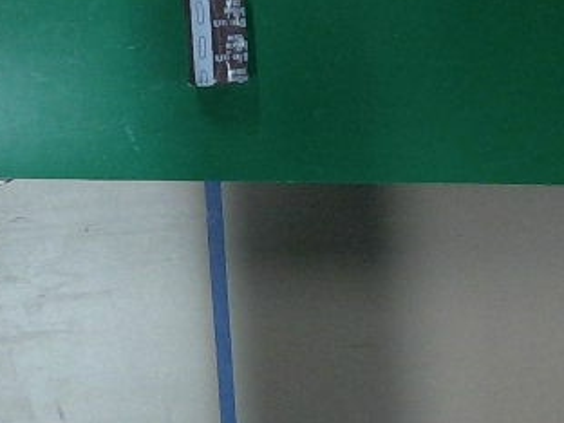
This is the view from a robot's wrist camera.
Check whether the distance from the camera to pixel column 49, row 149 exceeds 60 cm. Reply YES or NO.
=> NO
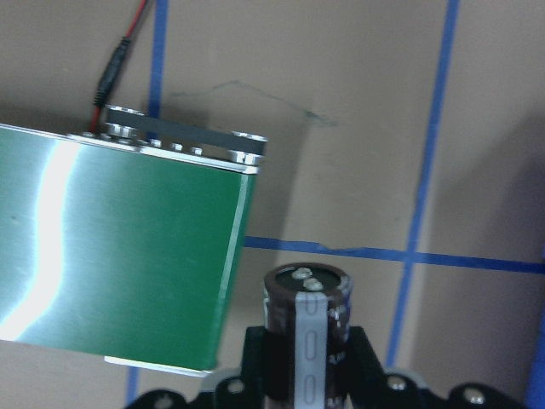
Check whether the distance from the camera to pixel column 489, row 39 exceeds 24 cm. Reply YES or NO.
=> YES
